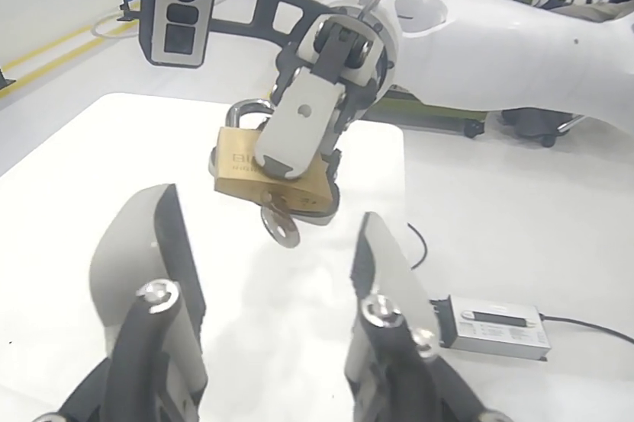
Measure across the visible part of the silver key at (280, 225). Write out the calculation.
True size ~ 1.9 cm
Endpoints: (265, 202), (294, 247)
Size in the image = sqrt((294 - 265)**2 + (247 - 202)**2) = 54 px
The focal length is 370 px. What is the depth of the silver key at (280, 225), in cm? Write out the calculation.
Distance from the camera = focal length * true size / size in the image = 370 * 1.9 / 54 = 13.0 cm
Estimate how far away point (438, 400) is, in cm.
7.2
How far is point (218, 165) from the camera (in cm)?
13.5
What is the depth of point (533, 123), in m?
1.71
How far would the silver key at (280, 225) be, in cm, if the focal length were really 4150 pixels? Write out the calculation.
Distance from the camera = focal length * true size / size in the image = 4150 * 1.9 / 54 = 146.0 cm
